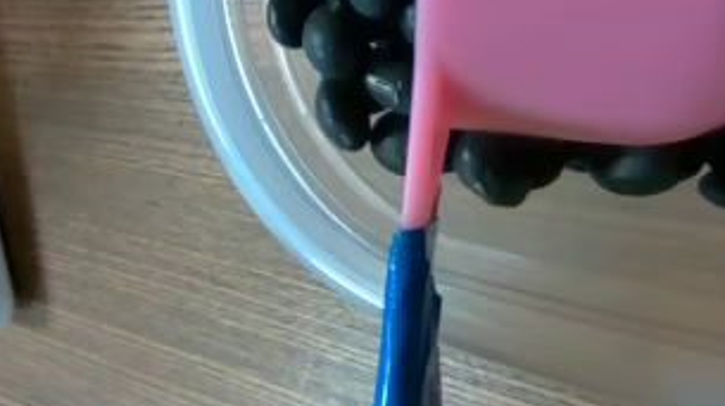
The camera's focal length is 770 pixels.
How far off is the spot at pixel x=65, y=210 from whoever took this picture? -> approx. 24.8 cm
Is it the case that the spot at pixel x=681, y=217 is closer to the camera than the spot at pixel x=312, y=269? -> yes
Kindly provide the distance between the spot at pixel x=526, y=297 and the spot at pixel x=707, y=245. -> approx. 3.9 cm
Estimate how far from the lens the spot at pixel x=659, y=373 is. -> approx. 14.8 cm
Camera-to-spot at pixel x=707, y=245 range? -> approx. 13.6 cm
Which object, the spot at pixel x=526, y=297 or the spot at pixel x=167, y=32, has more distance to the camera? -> the spot at pixel x=167, y=32
